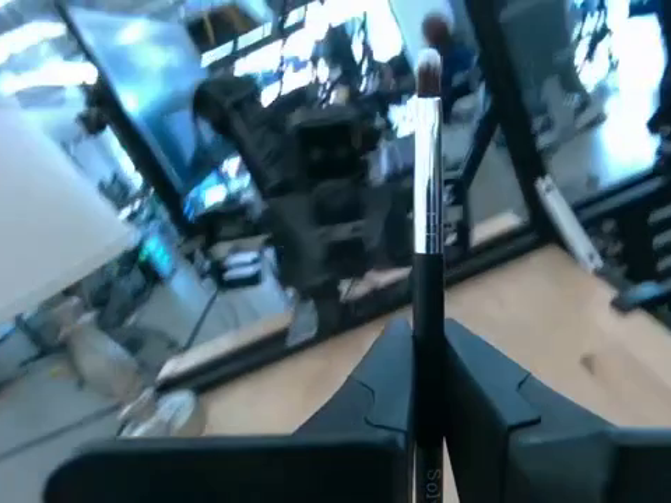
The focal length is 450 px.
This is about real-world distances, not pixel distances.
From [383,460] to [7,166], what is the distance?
584 millimetres

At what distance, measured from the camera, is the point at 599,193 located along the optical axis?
71.7 centimetres

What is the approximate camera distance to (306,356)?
70.8 centimetres

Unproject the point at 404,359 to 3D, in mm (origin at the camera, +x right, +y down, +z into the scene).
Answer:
(13, 20, 82)

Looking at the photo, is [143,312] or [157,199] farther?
[143,312]

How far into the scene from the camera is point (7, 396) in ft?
13.057

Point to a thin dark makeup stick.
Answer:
(425, 210)

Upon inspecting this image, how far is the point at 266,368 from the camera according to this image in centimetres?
73.4

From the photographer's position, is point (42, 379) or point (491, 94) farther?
point (42, 379)

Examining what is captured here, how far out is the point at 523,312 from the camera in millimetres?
561

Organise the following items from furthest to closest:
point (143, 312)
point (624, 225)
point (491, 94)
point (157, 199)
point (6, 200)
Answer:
point (143, 312) > point (157, 199) > point (624, 225) > point (491, 94) > point (6, 200)

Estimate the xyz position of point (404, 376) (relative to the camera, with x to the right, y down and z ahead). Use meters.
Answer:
(0.012, 0.021, 0.074)

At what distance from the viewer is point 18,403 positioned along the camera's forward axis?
12.281ft

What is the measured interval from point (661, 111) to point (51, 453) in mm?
3329

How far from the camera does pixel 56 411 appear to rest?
3269mm

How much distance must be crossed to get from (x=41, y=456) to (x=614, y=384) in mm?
3289

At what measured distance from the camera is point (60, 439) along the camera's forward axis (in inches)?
112.43

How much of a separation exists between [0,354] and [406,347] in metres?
6.016
